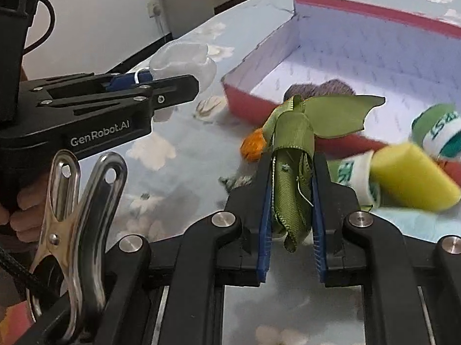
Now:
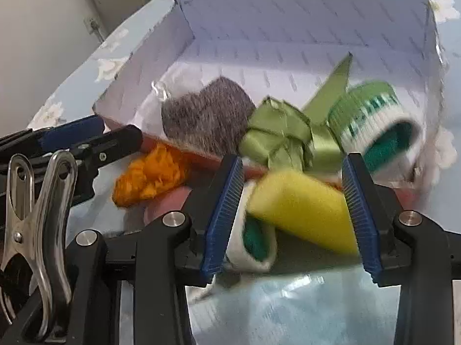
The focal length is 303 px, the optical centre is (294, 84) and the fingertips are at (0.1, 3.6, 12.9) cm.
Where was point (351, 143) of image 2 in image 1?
[432, 141]
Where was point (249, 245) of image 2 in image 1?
[369, 190]
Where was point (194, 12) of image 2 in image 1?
[308, 26]
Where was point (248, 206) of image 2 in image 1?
[371, 162]
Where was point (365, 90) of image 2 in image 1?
[442, 108]
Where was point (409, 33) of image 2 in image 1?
out of view
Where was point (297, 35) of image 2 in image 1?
[390, 64]
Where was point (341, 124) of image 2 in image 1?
[424, 129]
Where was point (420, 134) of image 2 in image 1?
out of view
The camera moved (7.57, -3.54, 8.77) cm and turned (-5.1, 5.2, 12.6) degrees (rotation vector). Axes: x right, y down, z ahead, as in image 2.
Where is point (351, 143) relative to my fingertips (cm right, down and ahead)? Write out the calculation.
Match in image 1: (432, 141)
Lens distortion: large, but it mostly cancels out here
Corrected for the turn = (432, 141) rotated by (5.1, -5.2, -12.6) degrees = (405, 85)
Disparity in y = 85 - 143 = -58 px
Pixels from centre = 85 - 84 = 1 px
Depth = (focal length · move down - pixels from centre · move ahead) / disparity = (303 · (-3.54) - 1 · 8.77) / (-58) = (-1072.62 - 8.77) / (-58) = -1081.39 / (-58) = 18.6 cm
Right of the camera ≈ 3.6 cm
Down from the camera ≈ 3.8 cm
From the fingertips = (right, down, depth) - fingertips = (3.6, 3.8, 18.6) - (0.1, 3.6, 12.9) = (3.5, 0.2, 5.7) cm
If I closed now, would that point be between the fingertips? no
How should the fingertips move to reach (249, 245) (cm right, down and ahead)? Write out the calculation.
Match in image 1: (369, 190)
Lens distortion: too large to triangulate
Depth by eye ≈ 14.2 cm
Right of the camera ≈ -2.4 cm
Down from the camera ≈ 8.5 cm
From the fingertips = (right, down, depth) - fingertips = (-2.4, 8.5, 14.2) - (0.1, 3.6, 12.9) = (-2.5, 4.9, 1.3) cm
If I closed now, would that point be between the fingertips? no
